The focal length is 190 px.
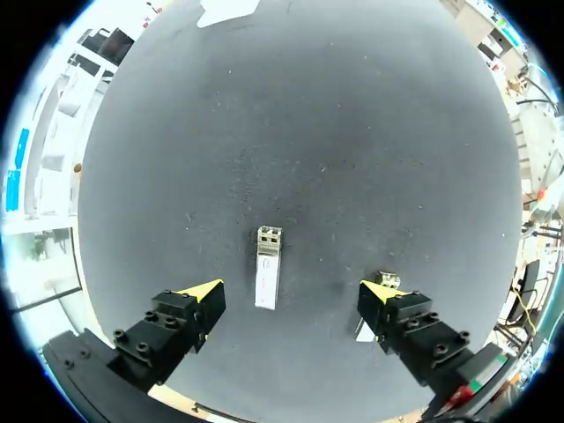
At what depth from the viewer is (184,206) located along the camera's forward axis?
0.401ft

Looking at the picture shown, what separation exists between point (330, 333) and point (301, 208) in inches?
3.62

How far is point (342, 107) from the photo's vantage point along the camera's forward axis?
110 mm

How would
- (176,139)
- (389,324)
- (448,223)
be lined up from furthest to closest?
(176,139)
(448,223)
(389,324)

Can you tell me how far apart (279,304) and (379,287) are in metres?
0.066

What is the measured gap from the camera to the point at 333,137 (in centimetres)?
11.1

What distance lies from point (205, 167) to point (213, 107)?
0.052 metres

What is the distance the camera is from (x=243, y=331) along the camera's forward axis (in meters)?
0.118

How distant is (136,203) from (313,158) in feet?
0.532

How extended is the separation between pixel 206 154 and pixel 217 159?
0.036 feet

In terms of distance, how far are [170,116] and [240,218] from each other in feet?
0.392

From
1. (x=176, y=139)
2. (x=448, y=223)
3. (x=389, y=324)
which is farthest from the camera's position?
(x=176, y=139)

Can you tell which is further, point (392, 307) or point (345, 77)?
point (345, 77)

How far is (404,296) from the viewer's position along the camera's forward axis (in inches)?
2.99

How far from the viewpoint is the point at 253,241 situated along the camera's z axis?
117mm

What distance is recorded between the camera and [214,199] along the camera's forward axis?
0.393 ft

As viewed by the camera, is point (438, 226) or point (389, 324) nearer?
point (389, 324)

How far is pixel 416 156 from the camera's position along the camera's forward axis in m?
0.105

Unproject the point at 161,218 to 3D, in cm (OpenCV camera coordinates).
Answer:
(-10.5, 0.2, 12.5)

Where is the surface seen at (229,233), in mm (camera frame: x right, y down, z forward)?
(-41, 12, 119)

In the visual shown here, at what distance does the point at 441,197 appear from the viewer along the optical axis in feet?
0.340

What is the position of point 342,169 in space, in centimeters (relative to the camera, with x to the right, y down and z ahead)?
(3.2, -2.9, 11.1)
